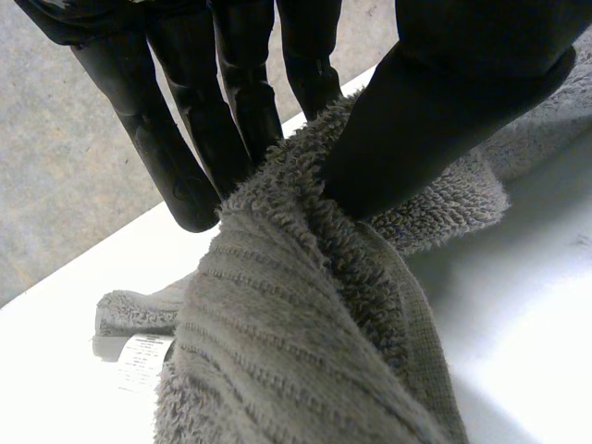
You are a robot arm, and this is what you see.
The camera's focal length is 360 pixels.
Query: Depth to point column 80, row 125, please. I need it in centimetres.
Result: 64 cm
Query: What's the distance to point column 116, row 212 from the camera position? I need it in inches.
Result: 27 in
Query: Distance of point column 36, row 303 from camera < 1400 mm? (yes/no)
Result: yes
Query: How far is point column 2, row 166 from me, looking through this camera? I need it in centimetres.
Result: 61 cm
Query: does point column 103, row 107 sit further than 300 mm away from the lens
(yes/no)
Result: yes
